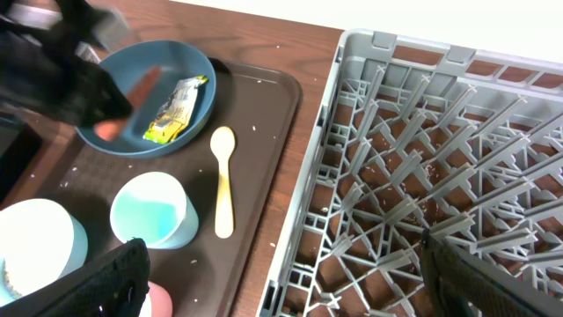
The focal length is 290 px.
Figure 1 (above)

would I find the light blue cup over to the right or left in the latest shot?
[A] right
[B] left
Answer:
[B] left
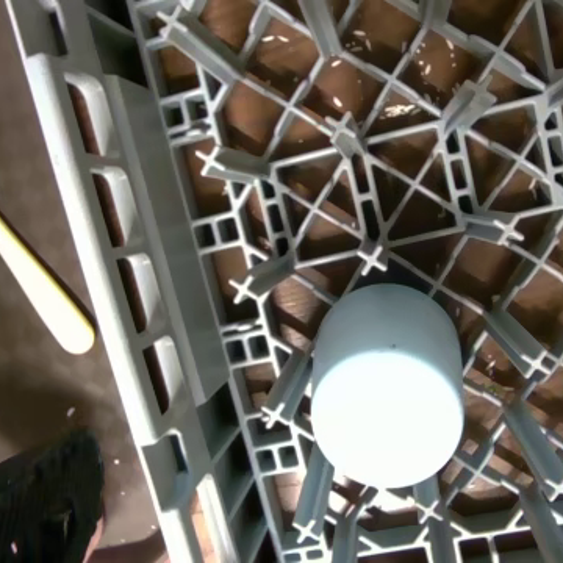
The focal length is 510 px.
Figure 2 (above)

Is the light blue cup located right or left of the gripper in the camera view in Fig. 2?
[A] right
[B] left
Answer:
[A] right
